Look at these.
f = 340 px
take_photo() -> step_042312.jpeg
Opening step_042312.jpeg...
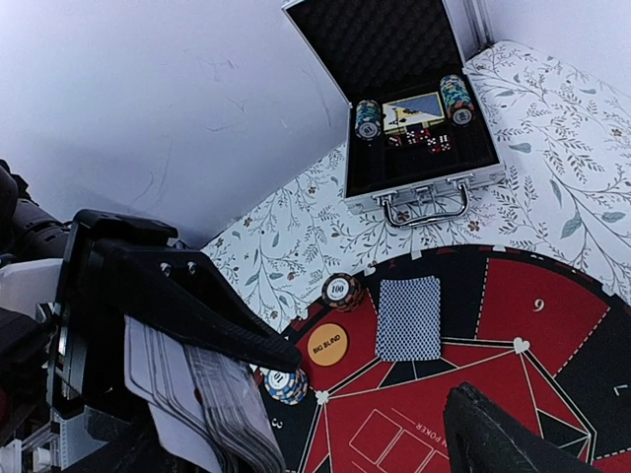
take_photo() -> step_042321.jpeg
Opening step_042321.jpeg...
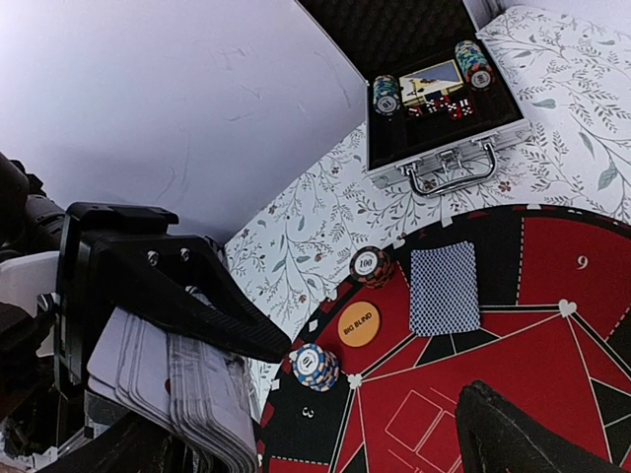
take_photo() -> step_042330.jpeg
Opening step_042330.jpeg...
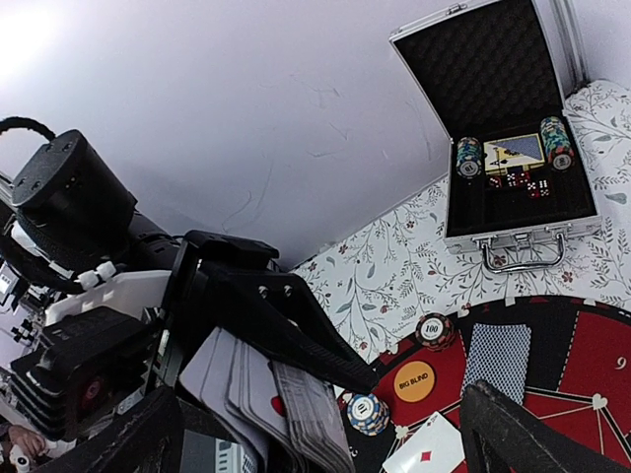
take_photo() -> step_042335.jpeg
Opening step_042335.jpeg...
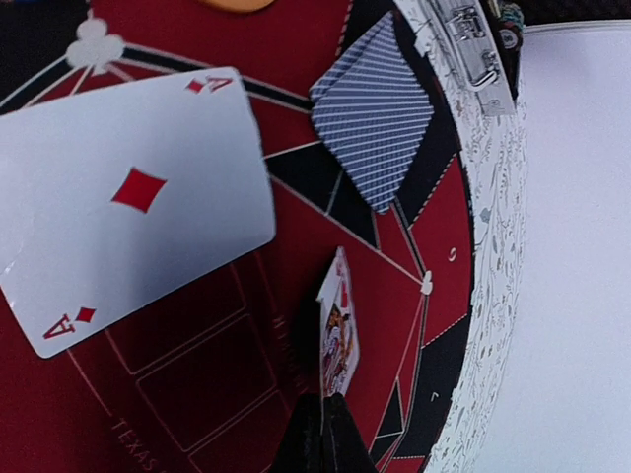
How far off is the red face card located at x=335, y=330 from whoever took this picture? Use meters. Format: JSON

{"estimate_m": 0.130}

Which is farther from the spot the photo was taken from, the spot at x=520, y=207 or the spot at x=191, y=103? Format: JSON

{"estimate": "spot at x=520, y=207"}

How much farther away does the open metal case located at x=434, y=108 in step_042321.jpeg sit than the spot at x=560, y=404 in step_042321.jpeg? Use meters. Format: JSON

{"estimate_m": 0.223}

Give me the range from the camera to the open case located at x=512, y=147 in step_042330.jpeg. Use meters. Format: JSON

{"estimate_m": 0.425}

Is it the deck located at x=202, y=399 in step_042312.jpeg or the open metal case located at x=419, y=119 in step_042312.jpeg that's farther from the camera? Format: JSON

{"estimate": "open metal case"}

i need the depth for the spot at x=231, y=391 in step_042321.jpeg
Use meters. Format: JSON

{"estimate_m": 0.094}

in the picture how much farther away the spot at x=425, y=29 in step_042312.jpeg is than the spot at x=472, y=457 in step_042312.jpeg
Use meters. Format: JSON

{"estimate_m": 0.324}

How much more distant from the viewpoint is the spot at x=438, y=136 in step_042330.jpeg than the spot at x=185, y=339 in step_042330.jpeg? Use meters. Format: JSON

{"estimate_m": 0.408}

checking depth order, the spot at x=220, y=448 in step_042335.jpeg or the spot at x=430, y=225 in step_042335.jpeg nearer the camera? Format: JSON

{"estimate": "spot at x=220, y=448 in step_042335.jpeg"}

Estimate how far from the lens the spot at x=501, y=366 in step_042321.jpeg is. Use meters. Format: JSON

{"estimate_m": 0.234}

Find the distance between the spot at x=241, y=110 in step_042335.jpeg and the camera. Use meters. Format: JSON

{"estimate_m": 0.101}

